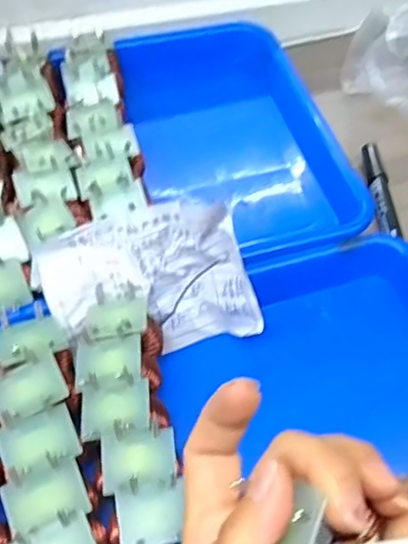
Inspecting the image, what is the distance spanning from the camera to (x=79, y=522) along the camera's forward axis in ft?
0.872

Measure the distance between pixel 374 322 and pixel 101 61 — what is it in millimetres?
281

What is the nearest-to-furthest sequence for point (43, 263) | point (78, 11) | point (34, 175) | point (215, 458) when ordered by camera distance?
point (215, 458)
point (43, 263)
point (34, 175)
point (78, 11)

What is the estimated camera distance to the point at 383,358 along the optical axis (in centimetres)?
35.6

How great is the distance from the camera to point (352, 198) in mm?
403

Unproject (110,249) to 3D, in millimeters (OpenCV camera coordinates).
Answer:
(-52, -12, 341)

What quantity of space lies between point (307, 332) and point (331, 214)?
9.6cm

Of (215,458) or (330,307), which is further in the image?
(330,307)

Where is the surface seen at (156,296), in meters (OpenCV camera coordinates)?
(-0.027, 0.016, 0.353)

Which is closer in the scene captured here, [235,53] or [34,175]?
[34,175]

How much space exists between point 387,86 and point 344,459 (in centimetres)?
35.5

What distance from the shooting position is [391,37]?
1.420ft

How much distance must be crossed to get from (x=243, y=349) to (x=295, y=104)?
0.211 meters

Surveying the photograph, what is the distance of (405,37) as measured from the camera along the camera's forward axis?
1.389 feet

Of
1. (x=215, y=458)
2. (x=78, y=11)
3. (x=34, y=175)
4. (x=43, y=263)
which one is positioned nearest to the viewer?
(x=215, y=458)

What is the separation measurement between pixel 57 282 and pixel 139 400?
88 millimetres

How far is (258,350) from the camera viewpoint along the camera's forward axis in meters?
0.369

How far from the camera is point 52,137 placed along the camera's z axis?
42.3 centimetres

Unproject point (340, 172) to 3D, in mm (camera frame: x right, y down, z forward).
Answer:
(100, -72, 414)

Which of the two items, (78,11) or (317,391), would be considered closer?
(317,391)

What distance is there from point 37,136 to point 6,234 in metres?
0.082

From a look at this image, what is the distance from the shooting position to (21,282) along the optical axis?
1.164ft

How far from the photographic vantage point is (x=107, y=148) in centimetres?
40.2
